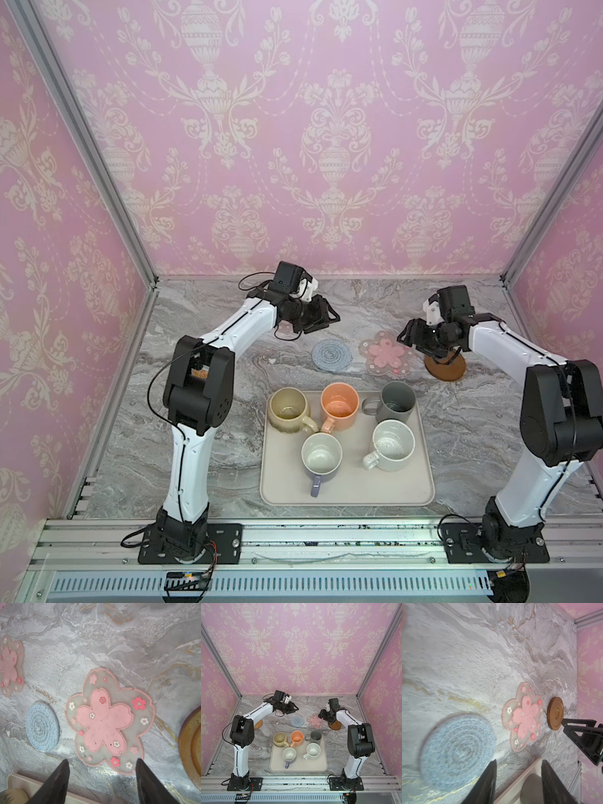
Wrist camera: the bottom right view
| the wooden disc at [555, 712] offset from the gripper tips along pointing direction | 27 centimeters |
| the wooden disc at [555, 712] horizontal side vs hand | right |
